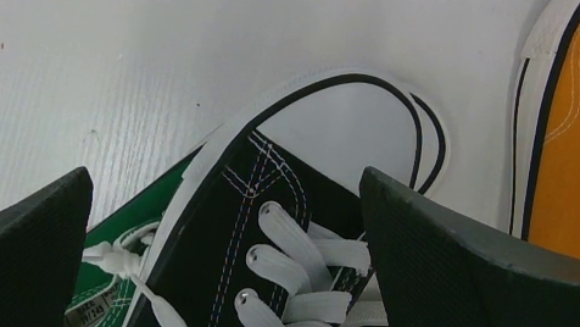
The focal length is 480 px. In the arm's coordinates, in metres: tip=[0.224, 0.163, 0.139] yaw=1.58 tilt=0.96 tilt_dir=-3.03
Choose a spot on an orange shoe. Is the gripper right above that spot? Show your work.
Orange shoe: at (568, 95)
Spot straight below the gripper: (239, 174)
Gap right in the image ≈ 0.153 m
Gap up in the image ≈ 0.035 m
Image right, in the arm's axes = (cos(yaw), sin(yaw)) = (cos(1.58), sin(1.58)) = (-0.009, 1.000)
Image up, in the arm's axes = (-sin(yaw), cos(yaw)) = (-1.000, -0.009)
Move = gap right * image right + gap up * image up = 0.153 * (-0.009, 1.000) + 0.035 * (-1.000, -0.009) = (-0.036, 0.153) m
Target = tip + move = (0.224, 0.163) + (-0.036, 0.153) = (0.188, 0.316) m
Distance to move = sqrt((-0.036)^2 + 0.153^2) = 0.157 m
Lined up (within 0.02 m)? 0.157 >= 0.02, so no
